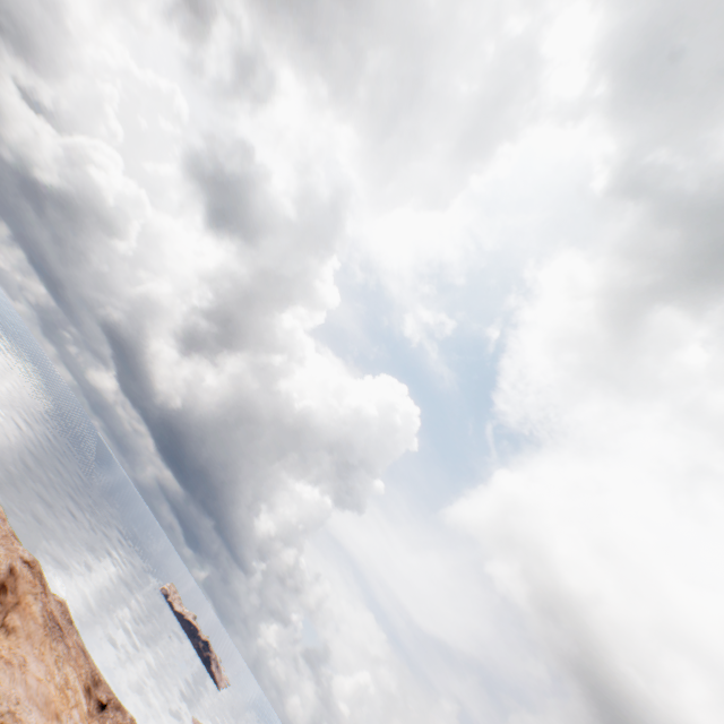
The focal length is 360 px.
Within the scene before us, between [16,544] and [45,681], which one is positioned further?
[16,544]

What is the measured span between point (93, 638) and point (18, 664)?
58139 millimetres

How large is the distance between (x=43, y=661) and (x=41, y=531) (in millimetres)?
61801

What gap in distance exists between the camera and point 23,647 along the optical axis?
2408cm

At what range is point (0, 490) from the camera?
64.6m

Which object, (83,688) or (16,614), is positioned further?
(83,688)

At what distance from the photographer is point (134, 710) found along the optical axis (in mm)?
62938

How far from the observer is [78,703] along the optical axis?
90.2 feet

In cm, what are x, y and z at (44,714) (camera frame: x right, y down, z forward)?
(-1993, 2213, 2273)

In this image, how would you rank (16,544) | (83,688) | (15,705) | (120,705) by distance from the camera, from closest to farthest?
(15,705), (16,544), (83,688), (120,705)

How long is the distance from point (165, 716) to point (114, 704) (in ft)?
187

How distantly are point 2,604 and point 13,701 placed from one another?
6.00m

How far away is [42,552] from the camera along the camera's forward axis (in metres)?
65.6

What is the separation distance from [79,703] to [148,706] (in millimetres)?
61610

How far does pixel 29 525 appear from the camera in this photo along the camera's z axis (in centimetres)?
6750

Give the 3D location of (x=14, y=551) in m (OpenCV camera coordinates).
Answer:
(-24.83, 13.53, 25.84)

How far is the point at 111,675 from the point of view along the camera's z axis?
62.8 metres

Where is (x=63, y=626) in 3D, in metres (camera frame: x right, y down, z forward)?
(-26.35, 23.35, 32.00)

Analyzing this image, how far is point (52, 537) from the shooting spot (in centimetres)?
7419

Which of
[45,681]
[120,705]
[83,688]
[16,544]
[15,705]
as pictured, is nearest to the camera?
[15,705]

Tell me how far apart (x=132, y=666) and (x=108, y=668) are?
46.3ft

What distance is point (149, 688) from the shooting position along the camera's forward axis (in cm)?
7581

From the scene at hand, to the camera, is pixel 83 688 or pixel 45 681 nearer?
pixel 45 681
